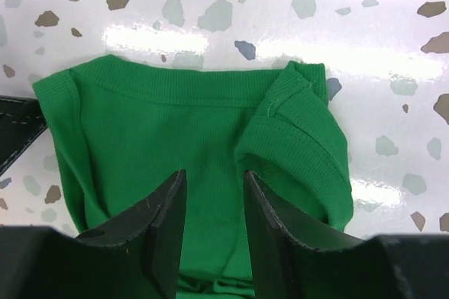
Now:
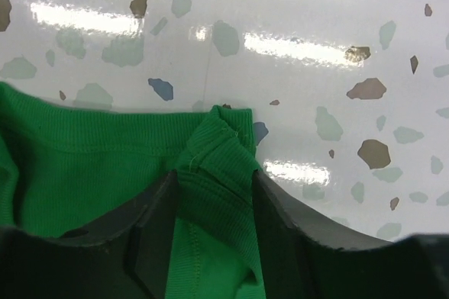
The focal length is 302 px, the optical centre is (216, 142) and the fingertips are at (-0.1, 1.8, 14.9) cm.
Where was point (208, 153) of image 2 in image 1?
[285, 100]
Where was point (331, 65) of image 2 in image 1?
[405, 21]
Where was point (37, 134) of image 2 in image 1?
[139, 91]
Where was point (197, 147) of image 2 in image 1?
[274, 96]
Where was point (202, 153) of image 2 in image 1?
[279, 100]
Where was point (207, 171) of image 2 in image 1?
[283, 115]
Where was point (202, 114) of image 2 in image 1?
[280, 70]
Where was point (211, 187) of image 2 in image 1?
[287, 129]
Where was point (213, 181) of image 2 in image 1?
[289, 124]
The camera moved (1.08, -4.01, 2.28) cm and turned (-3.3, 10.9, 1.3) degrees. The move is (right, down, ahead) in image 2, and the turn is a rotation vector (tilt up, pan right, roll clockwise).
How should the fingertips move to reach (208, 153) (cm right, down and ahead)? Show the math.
In image 1: (285, 100)
Lens distortion: small
Without the rotation = (285, 100) rotated by (3.3, -10.9, -1.3) degrees = (226, 82)
Shift in y = 82 - 153 = -71 px
Pixels from centre = 82 - 142 = -60 px
Depth = (focal length * move down - pixels from centre * move ahead) / shift = (302 * (-4.01) - (-60) * 2.28) / (-71) = (-1211.02 - (-136.8)) / (-71) = -1074.22 / (-71) = 15.1 cm
Right of the camera = (x - centre x) * depth / focal length = (208 - 216) * 15.1 / 302 = -0.4 cm
Down from the camera = (y - centre y) * depth / focal length = (153 - 142) * 15.1 / 302 = 0.5 cm
From the fingertips = (right, down, depth) - fingertips = (-0.4, 0.5, 15.1) - (-0.1, 1.8, 14.9) = (-0.3, -1.3, 0.2) cm
Between the fingers? maybe
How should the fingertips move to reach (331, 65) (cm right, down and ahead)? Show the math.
In image 1: (405, 21)
Lens distortion: small
Without the rotation = (405, 21) rotated by (3.3, -10.9, -1.3) degrees = (333, 9)
Shift in y = 9 - 65 = -56 px
Pixels from centre = 9 - 142 = -133 px
Depth = (focal length * move down - pixels from centre * move ahead) / shift = (302 * (-4.01) - (-133) * 2.28) / (-56) = (-1211.02 - (-303.24)) / (-56) = -907.78 / (-56) = 16.2 cm
Right of the camera = (x - centre x) * depth / focal length = (331 - 216) * 16.2 / 302 = 6.2 cm
Down from the camera = (y - centre y) * depth / focal length = (65 - 142) * 16.2 / 302 = -4.1 cm
From the fingertips = (right, down, depth) - fingertips = (6.2, -4.1, 16.2) - (-0.1, 1.8, 14.9) = (6.3, -5.9, 1.3) cm
Between the fingers? no
